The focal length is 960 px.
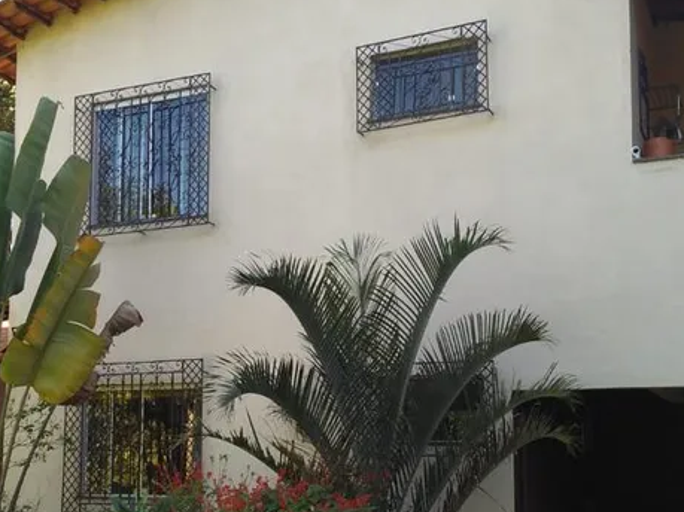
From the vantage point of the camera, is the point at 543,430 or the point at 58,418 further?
the point at 58,418

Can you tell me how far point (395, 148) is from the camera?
8496 mm

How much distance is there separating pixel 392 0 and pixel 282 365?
140 inches

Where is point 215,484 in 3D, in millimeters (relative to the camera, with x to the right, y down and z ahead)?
(-1070, 1933, 7897)

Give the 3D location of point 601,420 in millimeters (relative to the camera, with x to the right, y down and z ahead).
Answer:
(2890, 1846, 10713)

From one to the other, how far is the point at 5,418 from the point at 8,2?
4.42 meters

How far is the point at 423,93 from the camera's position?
8.60m

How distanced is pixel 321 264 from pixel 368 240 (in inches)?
19.1

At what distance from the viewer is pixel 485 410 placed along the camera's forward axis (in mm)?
7094

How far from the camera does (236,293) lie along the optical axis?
883cm

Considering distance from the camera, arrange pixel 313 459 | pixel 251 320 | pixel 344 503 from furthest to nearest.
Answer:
pixel 251 320, pixel 313 459, pixel 344 503

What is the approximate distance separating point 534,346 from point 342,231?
203cm

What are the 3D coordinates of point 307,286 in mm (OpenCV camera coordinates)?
(-266, 239, 7351)

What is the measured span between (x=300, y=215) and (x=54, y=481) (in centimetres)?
362

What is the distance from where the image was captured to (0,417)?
8.37 metres

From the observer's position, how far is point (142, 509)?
736 cm

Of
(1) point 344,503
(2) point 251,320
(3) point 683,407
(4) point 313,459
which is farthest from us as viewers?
(3) point 683,407

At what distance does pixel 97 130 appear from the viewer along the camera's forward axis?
998 centimetres

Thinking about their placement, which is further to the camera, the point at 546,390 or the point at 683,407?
the point at 683,407

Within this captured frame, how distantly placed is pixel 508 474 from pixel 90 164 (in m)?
4.78

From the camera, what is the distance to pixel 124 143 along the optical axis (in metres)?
9.84

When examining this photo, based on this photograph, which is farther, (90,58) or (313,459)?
(90,58)

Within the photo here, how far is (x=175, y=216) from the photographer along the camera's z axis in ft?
30.5
